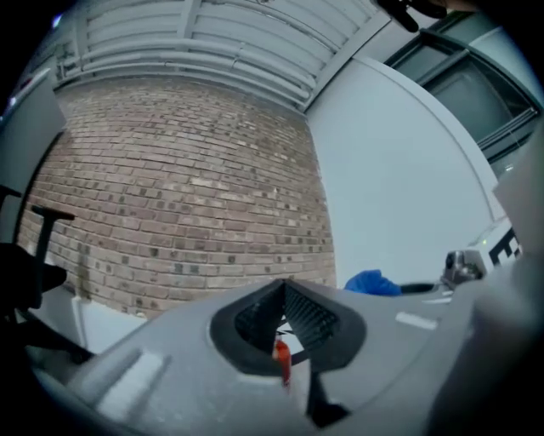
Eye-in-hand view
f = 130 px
The photo places the cloth at pixel 374,283 at a depth of 11 cm.
The distance from the camera to the point at 332,123 is 108 cm.
The point at 321,174 has a depth from the camera of 118 cm.
The distance between the lens and the point at 184,261 is 49 cm.
